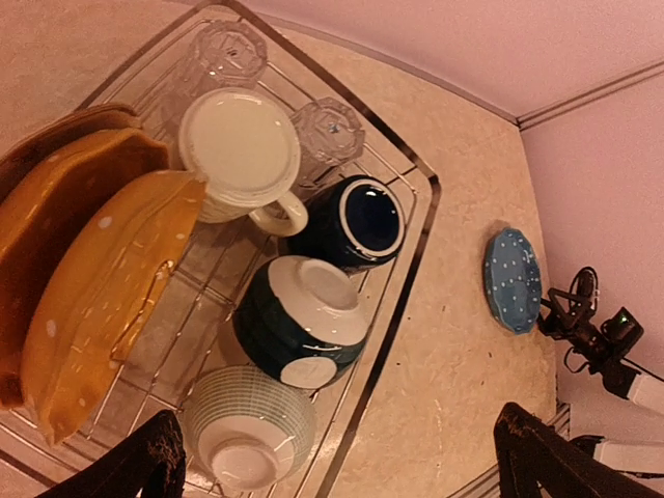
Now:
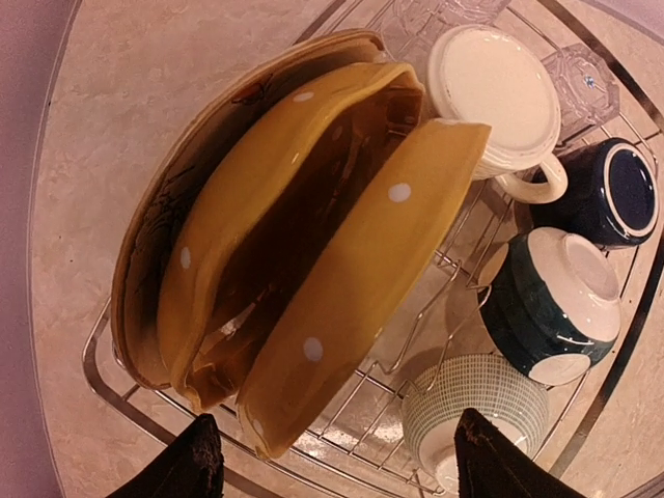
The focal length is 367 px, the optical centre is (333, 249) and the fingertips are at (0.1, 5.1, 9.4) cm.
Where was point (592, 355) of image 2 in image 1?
[341, 357]
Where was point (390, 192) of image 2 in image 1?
[100, 222]
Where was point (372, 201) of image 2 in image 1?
[87, 230]
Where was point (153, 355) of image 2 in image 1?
out of view
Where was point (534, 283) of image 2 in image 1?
[269, 300]
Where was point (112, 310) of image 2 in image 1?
out of view
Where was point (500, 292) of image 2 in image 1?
[244, 311]
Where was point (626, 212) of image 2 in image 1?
[365, 237]
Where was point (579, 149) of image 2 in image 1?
[326, 188]
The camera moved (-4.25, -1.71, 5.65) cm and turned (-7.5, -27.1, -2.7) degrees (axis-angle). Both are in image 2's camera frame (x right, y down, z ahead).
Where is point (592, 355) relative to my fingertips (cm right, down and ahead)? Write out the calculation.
Same point in image 1: (341, 357)
Lens distortion: too large to triangulate
Depth ≈ 18.1 cm
Right of the camera ≈ 16.1 cm
Down from the camera ≈ 6.5 cm
From the fingertips = (right, down, depth) - fingertips = (16.1, 6.5, 18.1) - (0.1, 5.1, 9.4) = (16.0, 1.4, 8.7) cm
Would the fingertips close on that exact spot? no
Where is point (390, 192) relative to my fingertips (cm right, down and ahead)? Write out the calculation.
Same point in image 1: (100, 222)
Lens distortion: too large to triangulate
Depth ≈ 10.1 cm
Right of the camera = (x - centre x) × depth / focal length = (390 - 333) × 10.1 / 367 = 1.6 cm
Down from the camera = (y - centre y) × depth / focal length = (192 - 249) × 10.1 / 367 = -1.6 cm
From the fingertips = (right, down, depth) - fingertips = (1.6, -1.6, 10.1) - (0.1, 5.1, 9.4) = (1.5, -6.7, 0.7) cm
Would the fingertips close on that exact spot? no
